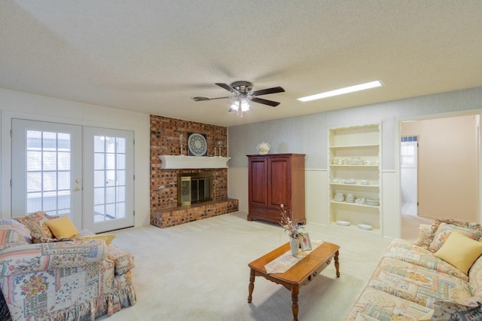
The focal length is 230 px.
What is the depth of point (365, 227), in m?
4.51
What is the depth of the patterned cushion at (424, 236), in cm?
268.6
